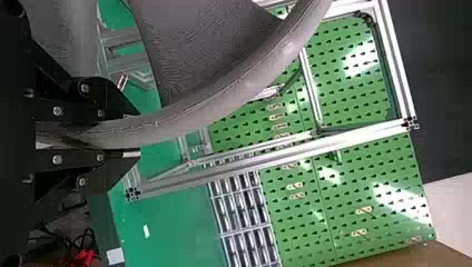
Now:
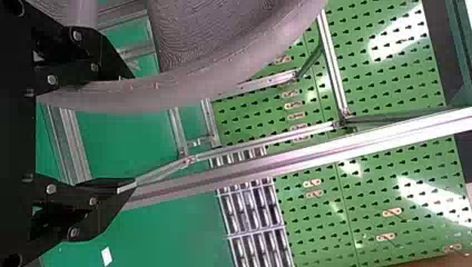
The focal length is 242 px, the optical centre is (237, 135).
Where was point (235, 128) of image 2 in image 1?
[225, 137]
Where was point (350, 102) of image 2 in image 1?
[325, 114]
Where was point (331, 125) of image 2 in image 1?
[309, 133]
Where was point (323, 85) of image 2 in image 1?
[303, 99]
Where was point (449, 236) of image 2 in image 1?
[411, 229]
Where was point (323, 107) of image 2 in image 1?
[303, 118]
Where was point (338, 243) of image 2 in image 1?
[319, 239]
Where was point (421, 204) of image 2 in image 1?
[387, 202]
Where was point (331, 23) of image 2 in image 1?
[308, 46]
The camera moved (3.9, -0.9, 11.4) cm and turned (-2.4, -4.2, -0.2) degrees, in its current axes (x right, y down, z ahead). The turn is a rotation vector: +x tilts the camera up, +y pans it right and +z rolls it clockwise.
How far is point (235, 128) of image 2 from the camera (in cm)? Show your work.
Match in image 1: (225, 137)
Lens distortion: small
With the camera's turn undone = (225, 137) rotated by (2.4, 4.2, 0.2) degrees = (243, 127)
Shift in x = 243 − 235 = 8 px, too small to triangulate
Depth ≈ 107.2 cm
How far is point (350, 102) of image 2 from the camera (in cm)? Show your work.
Match in image 1: (325, 114)
Lens distortion: small
With the camera's turn undone = (325, 114) rotated by (2.4, 4.2, 0.2) degrees = (346, 103)
Shift in x = 346 − 350 = -4 px, too small to triangulate
Depth ≈ 103.3 cm
